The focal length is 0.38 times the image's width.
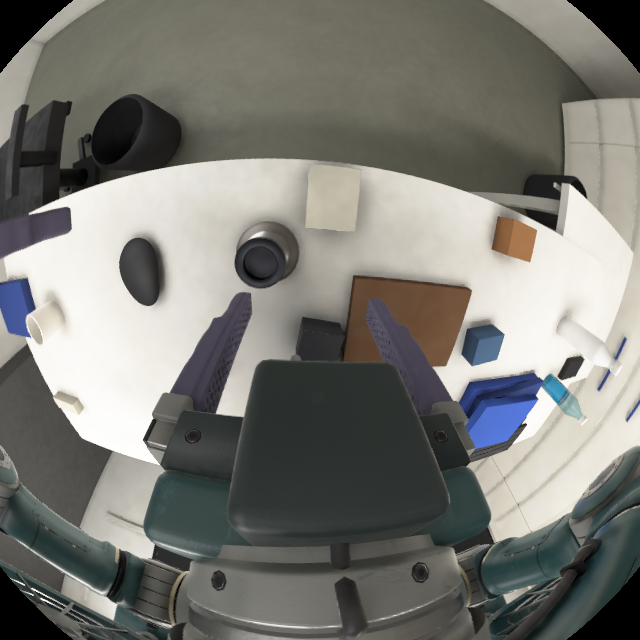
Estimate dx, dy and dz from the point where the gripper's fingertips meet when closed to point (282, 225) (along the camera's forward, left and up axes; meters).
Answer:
(0.175, 0.049, 0.132)

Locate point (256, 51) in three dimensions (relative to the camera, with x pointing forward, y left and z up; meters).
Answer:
(0.612, 0.301, 1.273)

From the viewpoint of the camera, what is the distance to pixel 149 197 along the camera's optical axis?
0.997 feet

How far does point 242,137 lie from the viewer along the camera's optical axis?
838 mm

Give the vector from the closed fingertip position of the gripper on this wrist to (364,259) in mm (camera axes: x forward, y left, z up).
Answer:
(218, -80, 89)

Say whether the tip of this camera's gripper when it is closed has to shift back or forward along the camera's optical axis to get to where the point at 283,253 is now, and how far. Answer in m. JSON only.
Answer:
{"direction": "forward", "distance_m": 0.127}

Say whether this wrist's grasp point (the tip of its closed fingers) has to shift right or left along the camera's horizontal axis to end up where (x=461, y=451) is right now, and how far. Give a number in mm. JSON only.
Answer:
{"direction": "right", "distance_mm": 46}

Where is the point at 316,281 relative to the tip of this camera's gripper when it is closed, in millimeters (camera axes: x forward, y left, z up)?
(230, -1, 54)

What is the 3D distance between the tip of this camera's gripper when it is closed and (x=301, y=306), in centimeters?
25.0

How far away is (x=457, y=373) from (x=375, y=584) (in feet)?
2.01

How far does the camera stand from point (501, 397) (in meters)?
0.52

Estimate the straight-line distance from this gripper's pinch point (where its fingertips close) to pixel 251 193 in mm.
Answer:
260

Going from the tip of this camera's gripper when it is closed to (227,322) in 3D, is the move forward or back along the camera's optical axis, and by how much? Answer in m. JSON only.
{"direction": "back", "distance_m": 0.046}

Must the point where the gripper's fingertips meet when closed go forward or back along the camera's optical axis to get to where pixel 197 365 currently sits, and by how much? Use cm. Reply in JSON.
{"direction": "back", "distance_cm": 7.8}

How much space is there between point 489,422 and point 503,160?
1388 mm

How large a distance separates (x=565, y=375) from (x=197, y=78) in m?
2.07

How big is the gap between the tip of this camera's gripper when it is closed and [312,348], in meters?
0.24

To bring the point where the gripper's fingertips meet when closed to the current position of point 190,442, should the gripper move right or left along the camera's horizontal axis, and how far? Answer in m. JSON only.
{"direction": "left", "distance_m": 0.026}

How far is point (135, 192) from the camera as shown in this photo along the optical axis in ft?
0.97

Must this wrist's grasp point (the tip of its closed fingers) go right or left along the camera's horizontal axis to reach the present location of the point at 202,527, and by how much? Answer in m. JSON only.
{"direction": "left", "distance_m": 0.016}
